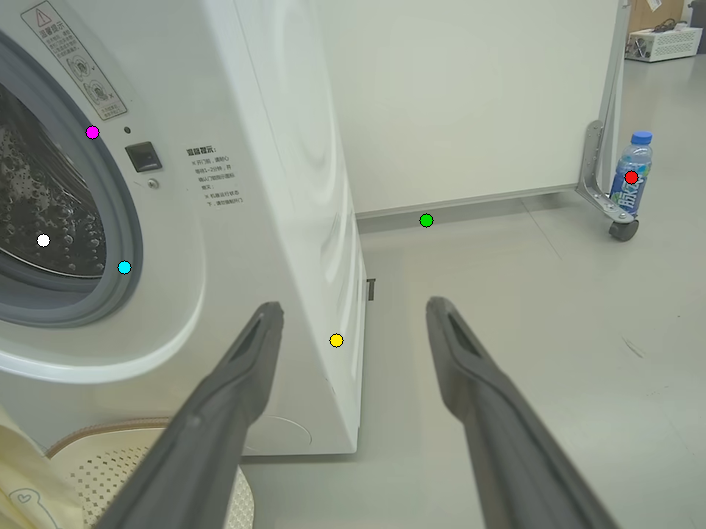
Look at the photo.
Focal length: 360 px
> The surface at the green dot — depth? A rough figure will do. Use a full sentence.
Measured from the camera, the surface at the green dot is 105 cm away.
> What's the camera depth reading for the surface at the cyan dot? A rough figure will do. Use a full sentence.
Relative to the camera, the surface at the cyan dot sits at a depth of 36 cm.
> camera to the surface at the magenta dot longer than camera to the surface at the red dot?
No.
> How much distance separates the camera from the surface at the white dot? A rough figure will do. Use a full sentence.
Seen from the camera, the surface at the white dot lies at a depth of 47 cm.
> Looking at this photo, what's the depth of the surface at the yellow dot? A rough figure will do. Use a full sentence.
In camera coordinates, the surface at the yellow dot has a depth of 46 cm.
